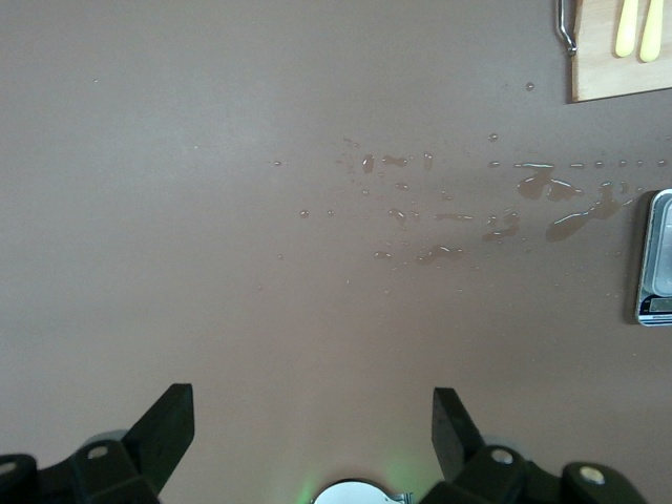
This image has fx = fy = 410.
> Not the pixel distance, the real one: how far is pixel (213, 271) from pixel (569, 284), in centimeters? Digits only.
53.8
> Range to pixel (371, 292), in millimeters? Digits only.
620
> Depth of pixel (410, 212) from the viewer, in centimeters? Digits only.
58.8
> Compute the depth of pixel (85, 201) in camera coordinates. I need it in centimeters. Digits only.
59.0
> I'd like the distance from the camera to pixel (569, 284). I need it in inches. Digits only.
24.1
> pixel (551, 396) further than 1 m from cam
No.
